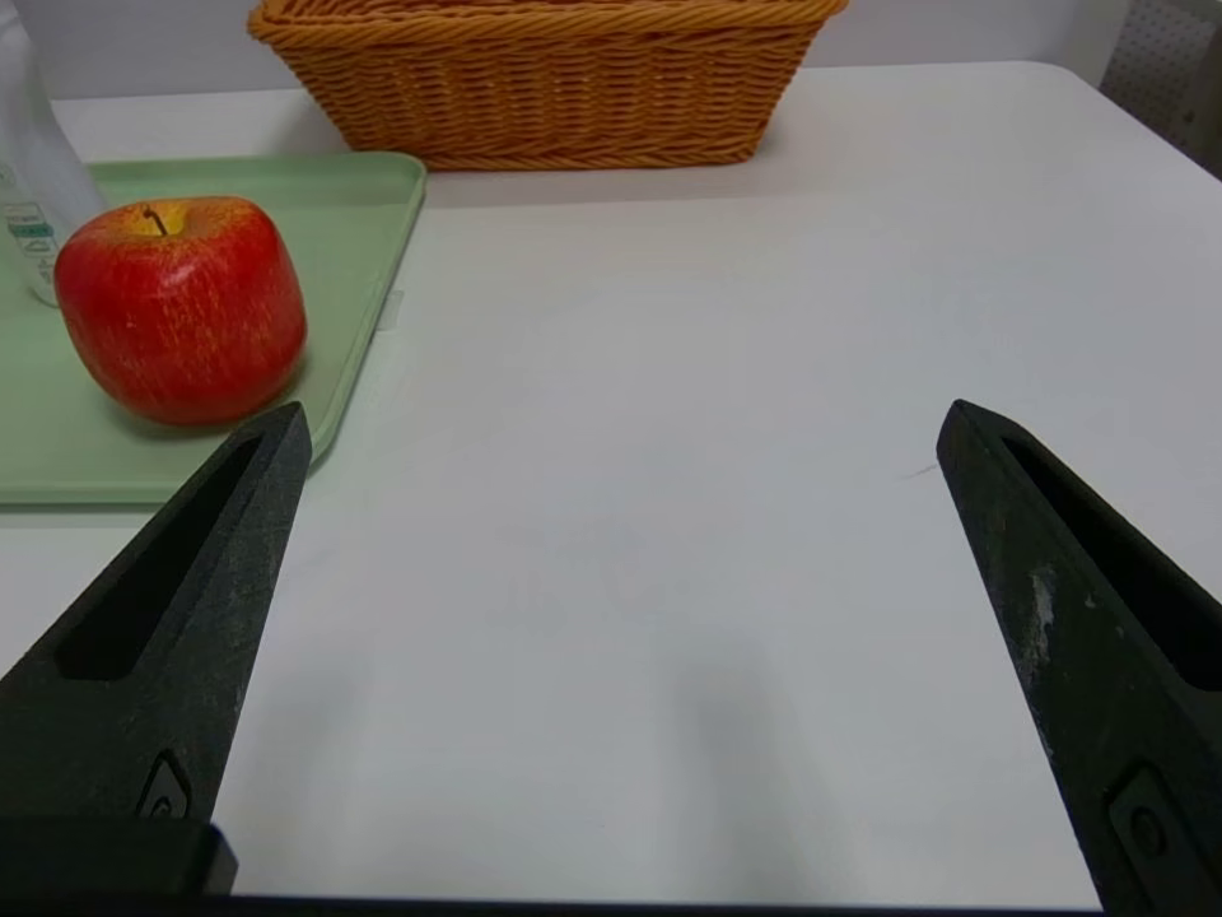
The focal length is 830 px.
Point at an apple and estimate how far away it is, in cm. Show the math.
Location: (178, 288)
Edges: (71, 340), (297, 284)
Apparent size = sqrt((297 - 71)^2 + (340 - 284)^2) = 233 px
Real size: about 7.2 cm
Depth = focal length * real size / apparent size = 830 * 7.2 / 233 = 25.6 cm
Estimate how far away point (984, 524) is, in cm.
10.5
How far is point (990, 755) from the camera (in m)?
0.194
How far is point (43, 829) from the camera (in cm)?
5.7
